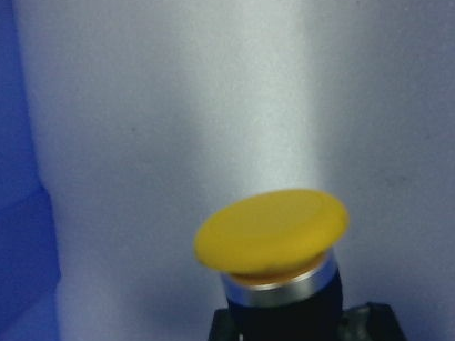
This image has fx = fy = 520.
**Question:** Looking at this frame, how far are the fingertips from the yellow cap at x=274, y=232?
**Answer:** 0.043 metres

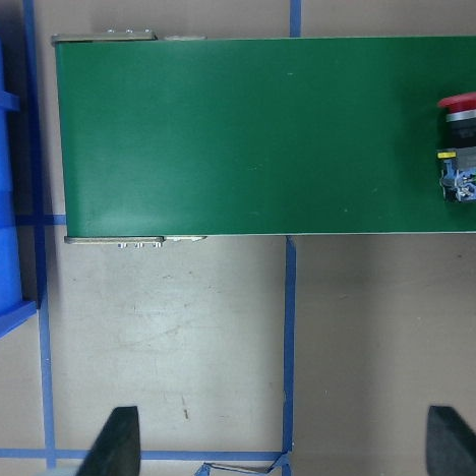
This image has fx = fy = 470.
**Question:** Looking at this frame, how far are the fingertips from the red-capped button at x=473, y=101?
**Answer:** 0.295 metres

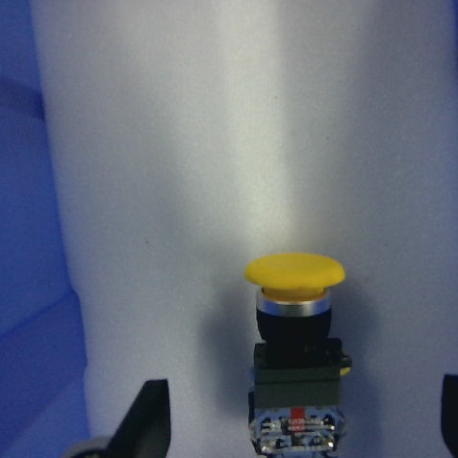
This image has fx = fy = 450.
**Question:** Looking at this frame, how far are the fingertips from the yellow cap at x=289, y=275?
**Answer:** 0.041 metres

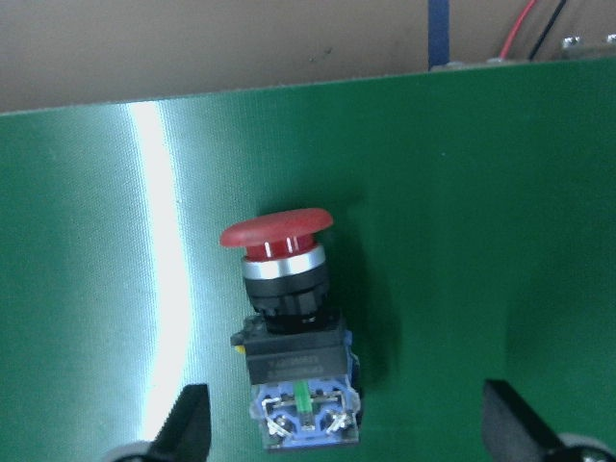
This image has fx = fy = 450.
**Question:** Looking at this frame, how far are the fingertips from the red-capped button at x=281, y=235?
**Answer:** 0.061 metres

